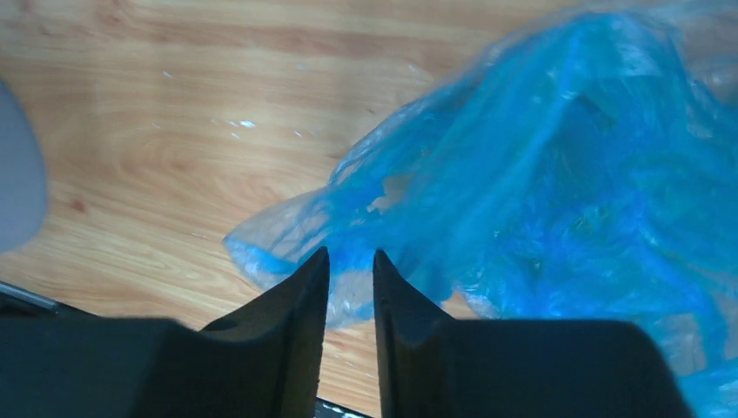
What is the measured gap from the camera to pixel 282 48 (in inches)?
9.04

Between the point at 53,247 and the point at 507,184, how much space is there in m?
0.41

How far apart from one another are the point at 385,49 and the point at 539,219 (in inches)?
4.98

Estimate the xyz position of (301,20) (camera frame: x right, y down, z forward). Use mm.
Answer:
(-38, -111, 221)

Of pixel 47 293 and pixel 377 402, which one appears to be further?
pixel 47 293

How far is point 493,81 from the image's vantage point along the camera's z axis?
19.2 cm

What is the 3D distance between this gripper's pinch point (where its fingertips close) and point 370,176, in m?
0.08

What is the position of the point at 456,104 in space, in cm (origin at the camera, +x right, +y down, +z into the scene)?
(5.0, -5.6, 20.4)

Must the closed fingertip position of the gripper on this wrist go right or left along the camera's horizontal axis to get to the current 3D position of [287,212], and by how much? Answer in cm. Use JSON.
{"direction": "left", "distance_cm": 4.8}

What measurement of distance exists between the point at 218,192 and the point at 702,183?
0.29 metres

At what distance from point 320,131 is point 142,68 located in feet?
0.47

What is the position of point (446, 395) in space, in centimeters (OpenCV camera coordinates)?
(0.7, 1.6, 3.1)

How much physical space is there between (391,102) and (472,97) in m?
0.05

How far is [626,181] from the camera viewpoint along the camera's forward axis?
18.5 centimetres

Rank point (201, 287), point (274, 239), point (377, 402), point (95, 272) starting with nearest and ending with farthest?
point (274, 239)
point (377, 402)
point (201, 287)
point (95, 272)

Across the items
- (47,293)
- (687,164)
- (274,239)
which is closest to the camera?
(687,164)

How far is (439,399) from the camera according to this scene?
0.03 metres

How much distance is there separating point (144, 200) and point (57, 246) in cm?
13.4

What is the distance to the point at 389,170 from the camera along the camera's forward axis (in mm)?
218

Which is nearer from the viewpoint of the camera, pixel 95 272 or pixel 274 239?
pixel 274 239

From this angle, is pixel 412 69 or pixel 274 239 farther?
pixel 274 239

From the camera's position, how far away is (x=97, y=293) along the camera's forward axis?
358mm

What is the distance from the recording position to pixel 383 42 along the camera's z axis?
0.689 ft

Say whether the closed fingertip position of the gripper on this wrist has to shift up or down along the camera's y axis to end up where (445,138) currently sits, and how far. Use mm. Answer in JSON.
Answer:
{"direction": "up", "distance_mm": 56}

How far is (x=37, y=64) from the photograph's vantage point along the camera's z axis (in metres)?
0.29

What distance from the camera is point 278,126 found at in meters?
0.25

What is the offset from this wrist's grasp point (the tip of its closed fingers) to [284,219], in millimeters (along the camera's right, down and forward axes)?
(-50, -11, 109)
